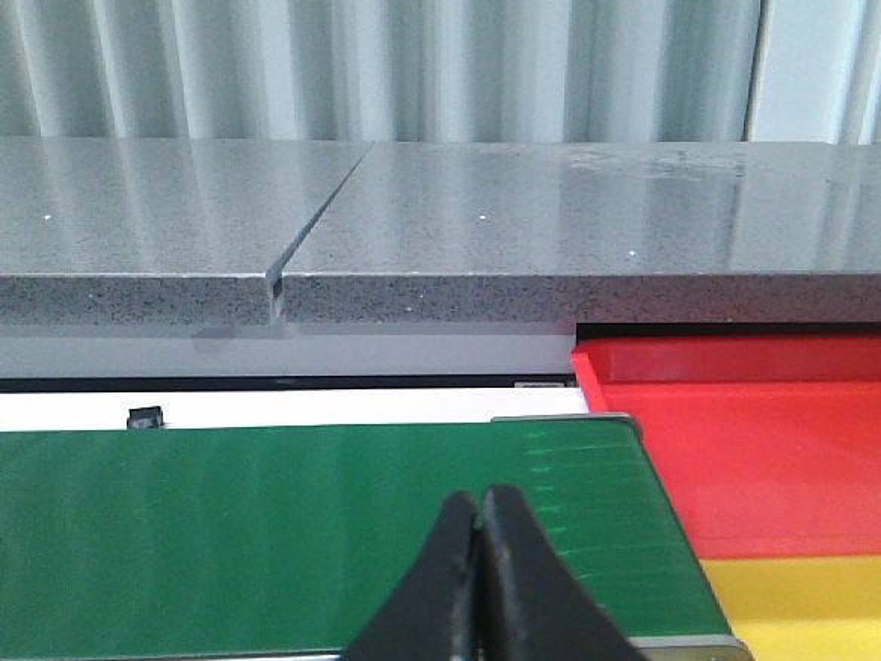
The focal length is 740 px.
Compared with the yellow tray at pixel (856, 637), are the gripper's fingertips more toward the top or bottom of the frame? top
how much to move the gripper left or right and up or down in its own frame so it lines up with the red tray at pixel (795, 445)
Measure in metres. right: 0.203 metres, down: 0.164 metres
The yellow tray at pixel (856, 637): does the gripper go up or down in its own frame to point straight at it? down
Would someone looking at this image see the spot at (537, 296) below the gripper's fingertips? no
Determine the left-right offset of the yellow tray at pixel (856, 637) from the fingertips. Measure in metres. right: 0.168 metres
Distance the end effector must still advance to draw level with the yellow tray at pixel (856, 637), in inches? about 7.0 inches
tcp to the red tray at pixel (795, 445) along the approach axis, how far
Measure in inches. about 13.4 inches
